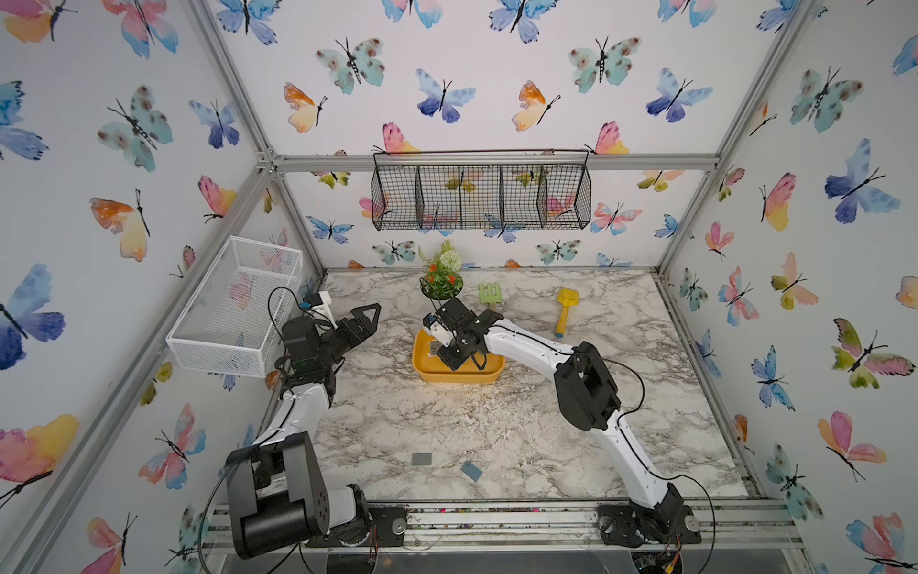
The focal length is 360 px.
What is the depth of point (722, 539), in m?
0.731
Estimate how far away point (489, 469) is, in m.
0.832
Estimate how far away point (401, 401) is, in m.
0.938
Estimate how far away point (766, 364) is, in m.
0.831
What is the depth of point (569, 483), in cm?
81.7
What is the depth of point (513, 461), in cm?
84.6
